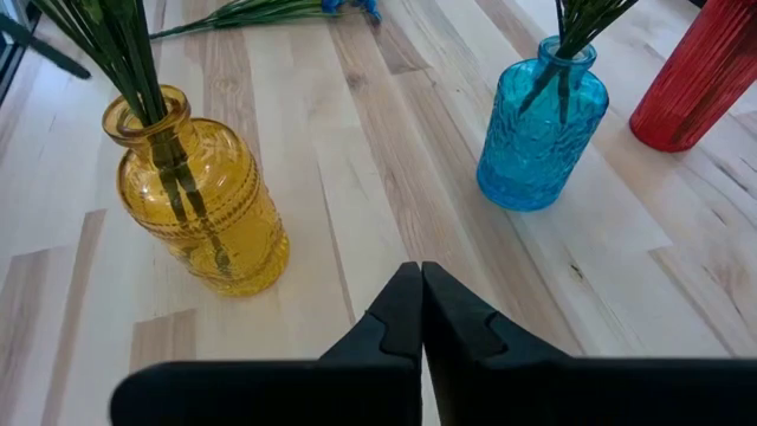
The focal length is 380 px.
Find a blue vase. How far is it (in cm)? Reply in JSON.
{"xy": [543, 118], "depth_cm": 21.6}
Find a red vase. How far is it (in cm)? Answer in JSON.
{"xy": [700, 72], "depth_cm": 25.6}
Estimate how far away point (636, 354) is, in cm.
21.7
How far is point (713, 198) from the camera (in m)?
0.276
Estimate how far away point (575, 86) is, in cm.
21.0
